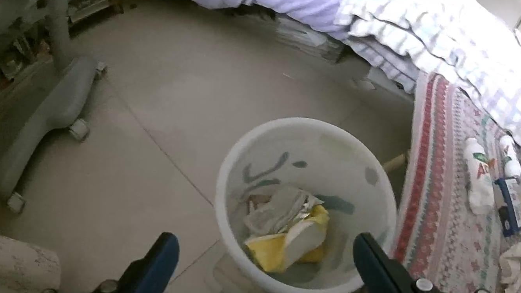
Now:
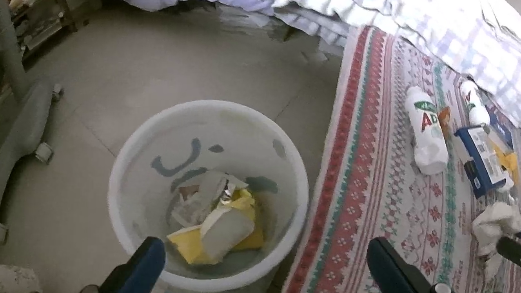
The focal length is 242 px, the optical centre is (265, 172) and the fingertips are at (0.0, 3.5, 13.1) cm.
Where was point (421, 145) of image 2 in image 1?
[475, 190]
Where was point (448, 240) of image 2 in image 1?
[484, 268]
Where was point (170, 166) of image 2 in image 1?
[253, 174]
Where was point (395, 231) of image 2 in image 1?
[453, 257]
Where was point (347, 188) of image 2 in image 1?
[424, 218]
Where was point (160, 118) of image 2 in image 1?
[266, 129]
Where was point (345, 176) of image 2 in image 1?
[424, 208]
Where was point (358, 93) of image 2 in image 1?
[430, 137]
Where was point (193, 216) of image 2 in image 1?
[266, 224]
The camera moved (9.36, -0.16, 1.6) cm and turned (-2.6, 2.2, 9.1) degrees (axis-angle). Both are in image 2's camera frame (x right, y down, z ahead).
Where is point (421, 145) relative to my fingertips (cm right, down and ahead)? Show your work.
In image 1: (475, 190)
Lens distortion: too large to triangulate
Depth ≈ 20.8 cm
Right of the camera ≈ 15.8 cm
Down from the camera ≈ -2.7 cm
From the fingertips = (right, down, depth) - fingertips = (15.8, -2.7, 20.8) - (0.0, 3.5, 13.1) = (15.8, -6.2, 7.7) cm
Between the fingers? no
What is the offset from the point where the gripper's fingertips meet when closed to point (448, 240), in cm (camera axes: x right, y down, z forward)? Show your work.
In image 1: (484, 268)
Lens distortion: too large to triangulate
Depth ≈ 18.6 cm
Right of the camera ≈ 18.5 cm
Down from the camera ≈ 6.9 cm
From the fingertips = (right, down, depth) - fingertips = (18.5, 6.9, 18.6) - (0.0, 3.5, 13.1) = (18.5, 3.4, 5.5) cm
Between the fingers? no
